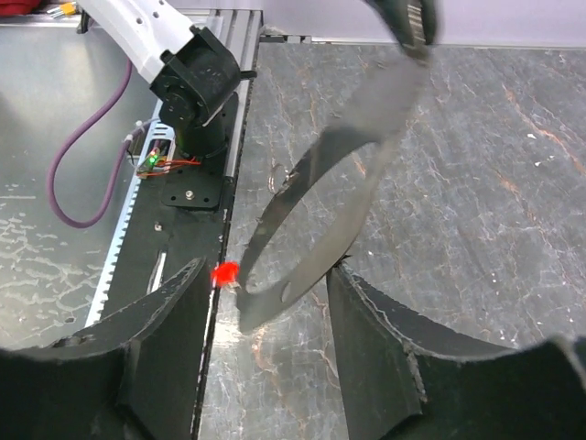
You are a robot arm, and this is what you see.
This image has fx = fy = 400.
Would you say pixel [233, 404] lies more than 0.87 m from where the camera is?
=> No.
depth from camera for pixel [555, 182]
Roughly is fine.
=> 50 cm.
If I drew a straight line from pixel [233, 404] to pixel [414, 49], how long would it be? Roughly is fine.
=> 33 cm.
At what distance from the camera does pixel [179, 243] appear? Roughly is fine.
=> 44 cm.
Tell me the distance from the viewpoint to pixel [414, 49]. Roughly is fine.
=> 16 cm.
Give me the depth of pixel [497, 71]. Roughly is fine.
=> 60 cm.
